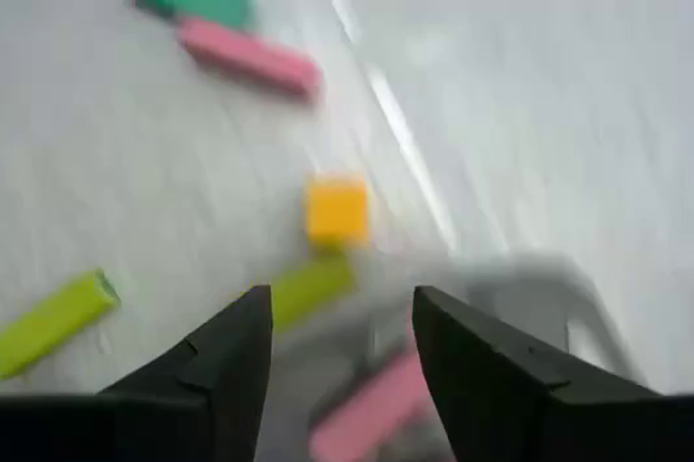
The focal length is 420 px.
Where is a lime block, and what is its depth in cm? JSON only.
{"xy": [309, 286], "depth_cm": 23.1}
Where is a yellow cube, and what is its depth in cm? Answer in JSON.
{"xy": [339, 212], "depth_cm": 21.6}
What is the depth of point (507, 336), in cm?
7.4
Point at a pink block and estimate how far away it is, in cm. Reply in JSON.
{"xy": [374, 410], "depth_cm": 21.9}
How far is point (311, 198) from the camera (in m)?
0.22
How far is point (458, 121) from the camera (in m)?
0.24
